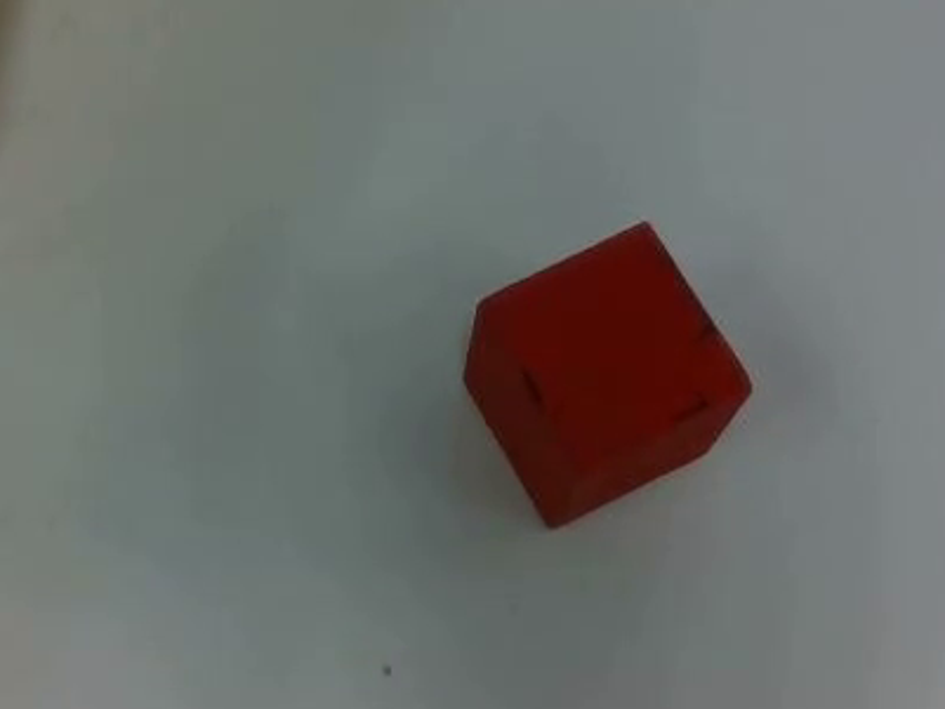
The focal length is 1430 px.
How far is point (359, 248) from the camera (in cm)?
41.4
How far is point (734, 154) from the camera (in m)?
0.42
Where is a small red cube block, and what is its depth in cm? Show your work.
Location: (604, 378)
Endpoints: (496, 433), (705, 314)
Apparent size = √((705 − 496)² + (433 − 314)²) = 241 px
Physical size ≈ 6.3 cm
Depth = focal length × physical size / apparent size = 1430 × 6.3 / 241 = 37.4 cm
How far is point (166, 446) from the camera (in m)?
0.40
